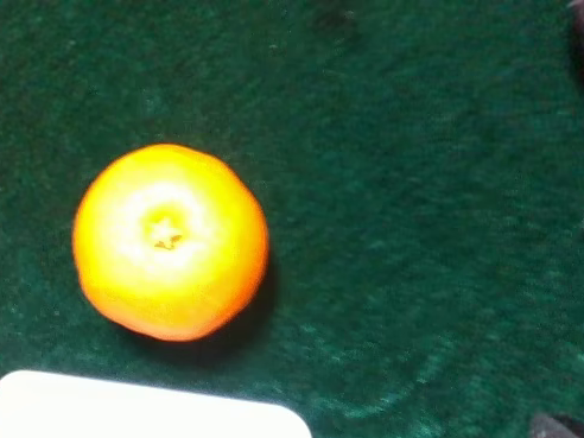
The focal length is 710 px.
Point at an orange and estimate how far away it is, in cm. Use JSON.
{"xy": [171, 240], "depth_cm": 25.9}
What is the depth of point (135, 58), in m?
0.319
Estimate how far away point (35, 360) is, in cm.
31.5
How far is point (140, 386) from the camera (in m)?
0.311
